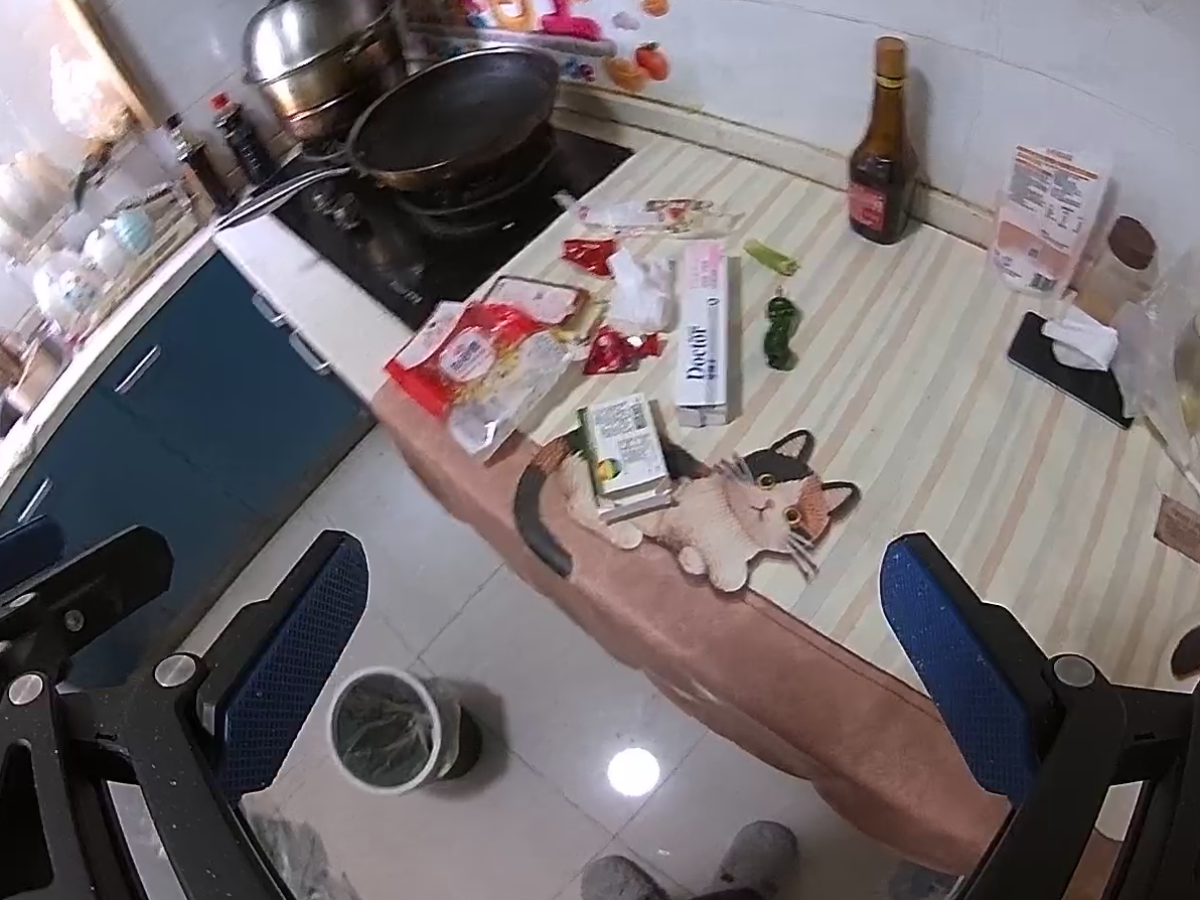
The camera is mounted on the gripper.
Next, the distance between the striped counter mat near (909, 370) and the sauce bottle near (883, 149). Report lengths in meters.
0.231 m.
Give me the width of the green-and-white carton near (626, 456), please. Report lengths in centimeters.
6.6 cm.
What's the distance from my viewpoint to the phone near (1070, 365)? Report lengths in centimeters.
49.6 cm.
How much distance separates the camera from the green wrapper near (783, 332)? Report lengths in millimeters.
602 mm.
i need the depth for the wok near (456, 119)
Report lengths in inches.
32.9 in.
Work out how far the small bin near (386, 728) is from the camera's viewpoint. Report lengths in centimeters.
100.2 cm.
